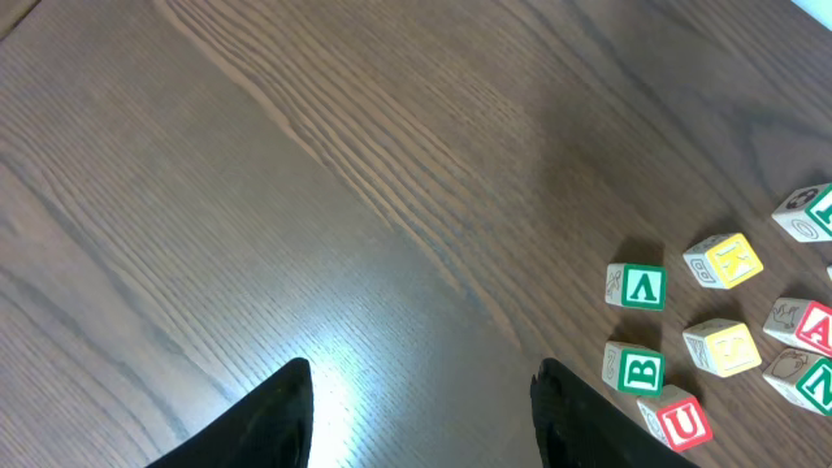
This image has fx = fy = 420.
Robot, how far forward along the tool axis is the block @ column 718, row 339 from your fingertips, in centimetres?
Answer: Approximately 15.8 cm.
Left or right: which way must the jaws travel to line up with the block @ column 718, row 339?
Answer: Right, as far as I can tell.
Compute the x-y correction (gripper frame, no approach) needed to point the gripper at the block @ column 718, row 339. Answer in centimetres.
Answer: It's 20.8 cm right and 12.1 cm down in the gripper's frame.
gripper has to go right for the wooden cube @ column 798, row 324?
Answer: yes
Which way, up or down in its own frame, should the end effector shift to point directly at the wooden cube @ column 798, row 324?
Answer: Shift down.
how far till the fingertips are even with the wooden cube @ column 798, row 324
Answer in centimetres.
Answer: Close to 16.2 cm.
